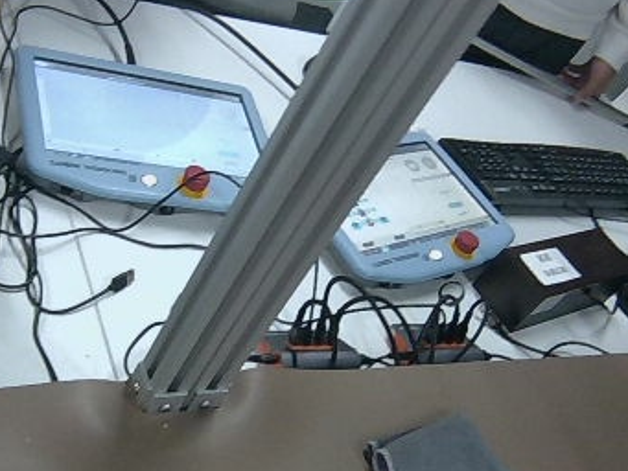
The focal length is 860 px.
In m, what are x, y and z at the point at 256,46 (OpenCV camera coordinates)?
(-0.089, -0.290, 1.348)

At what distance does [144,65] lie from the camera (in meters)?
1.17

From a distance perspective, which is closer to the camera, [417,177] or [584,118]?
[417,177]

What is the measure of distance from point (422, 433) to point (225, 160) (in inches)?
17.81

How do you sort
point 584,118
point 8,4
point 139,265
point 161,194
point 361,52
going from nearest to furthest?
point 361,52
point 139,265
point 161,194
point 8,4
point 584,118

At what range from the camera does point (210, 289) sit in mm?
576

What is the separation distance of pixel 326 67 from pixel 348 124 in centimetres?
3.6

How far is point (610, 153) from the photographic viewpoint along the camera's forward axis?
156.6 cm

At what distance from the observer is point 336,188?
530 mm

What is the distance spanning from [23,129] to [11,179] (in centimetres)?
6.4

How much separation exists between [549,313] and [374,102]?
25.73 inches

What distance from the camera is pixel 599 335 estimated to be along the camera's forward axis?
3.744ft

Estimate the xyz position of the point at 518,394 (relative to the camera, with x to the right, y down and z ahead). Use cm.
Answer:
(21.5, 16.8, 91.3)

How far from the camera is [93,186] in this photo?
917 mm

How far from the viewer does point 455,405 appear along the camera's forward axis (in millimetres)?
864

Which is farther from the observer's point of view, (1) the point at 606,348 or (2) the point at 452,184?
(2) the point at 452,184

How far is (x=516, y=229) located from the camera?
1251 mm

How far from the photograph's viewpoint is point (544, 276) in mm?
1048

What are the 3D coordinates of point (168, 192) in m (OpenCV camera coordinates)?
(-0.166, -0.049, 0.973)

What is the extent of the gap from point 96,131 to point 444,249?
1.469 ft

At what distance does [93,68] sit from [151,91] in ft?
0.26

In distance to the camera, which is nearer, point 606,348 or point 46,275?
point 46,275

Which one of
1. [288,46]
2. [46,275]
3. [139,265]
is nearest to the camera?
[46,275]
